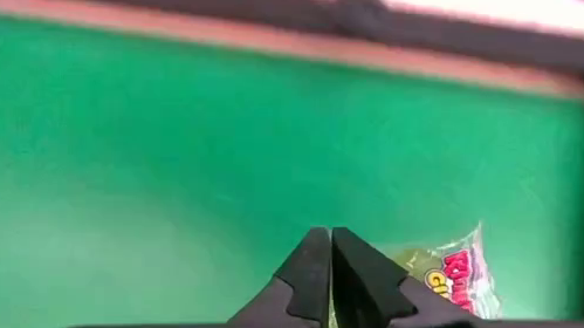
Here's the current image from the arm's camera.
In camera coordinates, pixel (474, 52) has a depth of eight inches.
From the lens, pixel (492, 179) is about eight inches away.
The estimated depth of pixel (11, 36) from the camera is eight inches.
